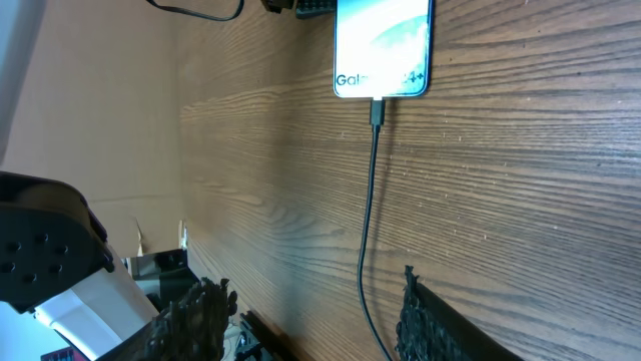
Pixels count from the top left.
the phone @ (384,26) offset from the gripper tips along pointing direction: 0.223 meters
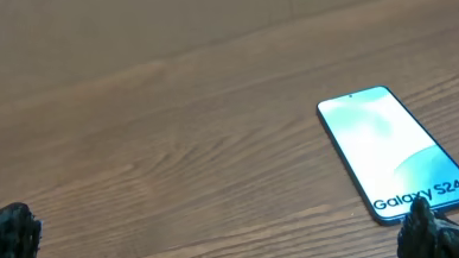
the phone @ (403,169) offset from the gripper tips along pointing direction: 0.173 meters
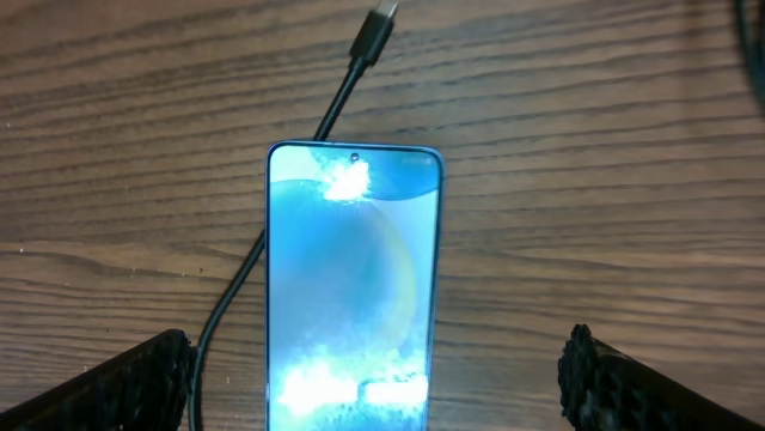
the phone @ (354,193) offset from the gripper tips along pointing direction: 0.081 meters
